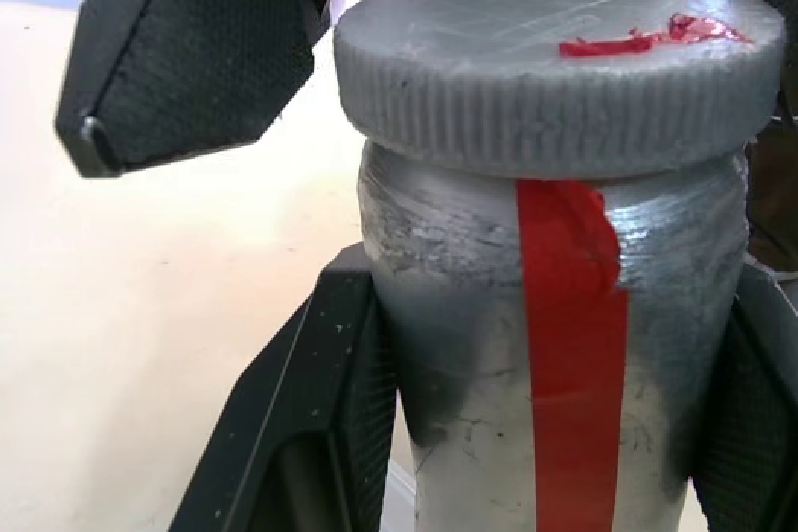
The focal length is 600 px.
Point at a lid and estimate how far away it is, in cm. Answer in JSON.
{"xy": [556, 70], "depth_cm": 5.2}
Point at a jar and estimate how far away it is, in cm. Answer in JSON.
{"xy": [556, 349], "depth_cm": 6.1}
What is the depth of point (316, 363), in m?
0.065
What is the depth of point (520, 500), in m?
0.073
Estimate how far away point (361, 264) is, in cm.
7.8
